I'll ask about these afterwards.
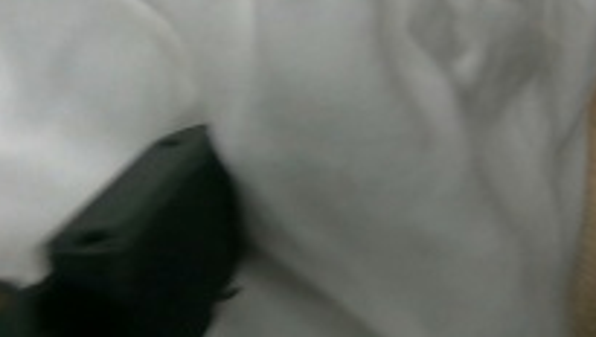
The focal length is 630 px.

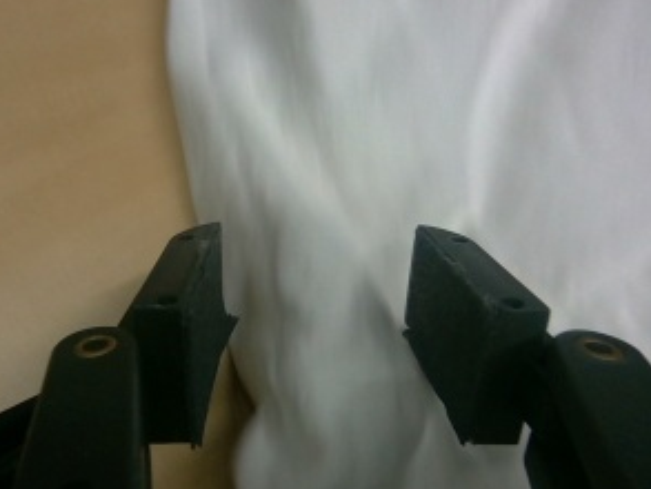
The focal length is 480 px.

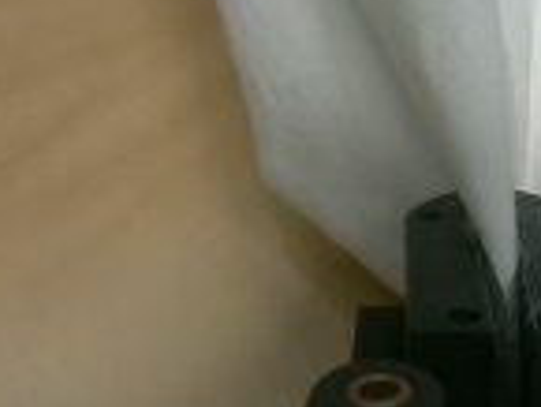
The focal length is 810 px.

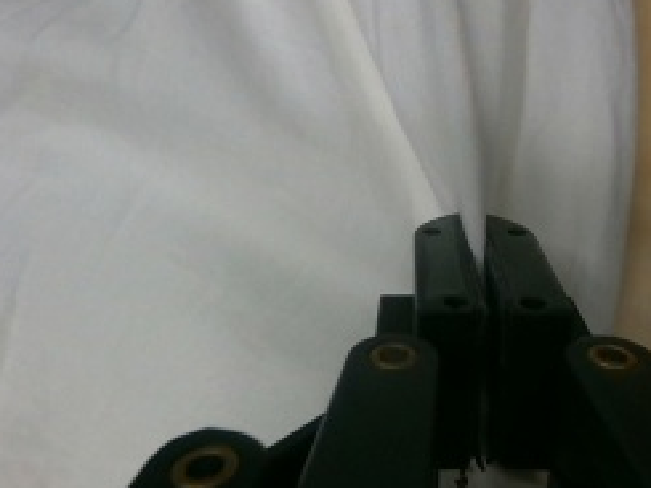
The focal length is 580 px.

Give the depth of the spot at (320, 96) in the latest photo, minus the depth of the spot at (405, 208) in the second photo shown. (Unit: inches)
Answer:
1.1
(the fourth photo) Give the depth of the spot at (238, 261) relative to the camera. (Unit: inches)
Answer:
6.0
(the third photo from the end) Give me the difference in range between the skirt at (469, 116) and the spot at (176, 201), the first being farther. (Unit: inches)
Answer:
0.9
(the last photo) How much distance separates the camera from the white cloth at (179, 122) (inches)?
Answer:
7.0
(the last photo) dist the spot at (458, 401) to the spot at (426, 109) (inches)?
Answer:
3.2
